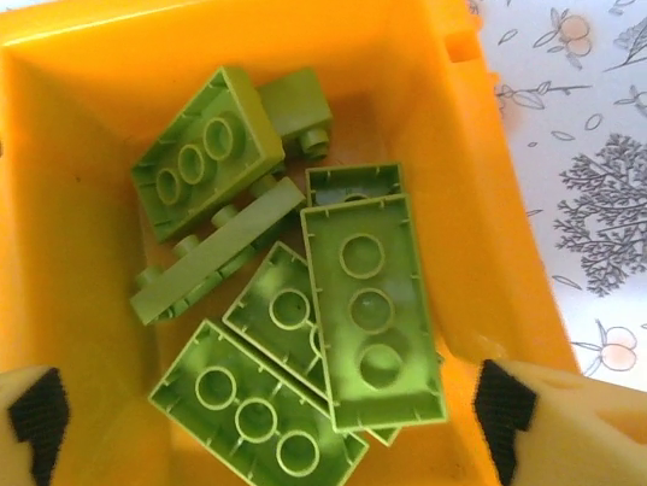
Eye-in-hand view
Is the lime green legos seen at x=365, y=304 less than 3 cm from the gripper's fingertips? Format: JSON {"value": false}
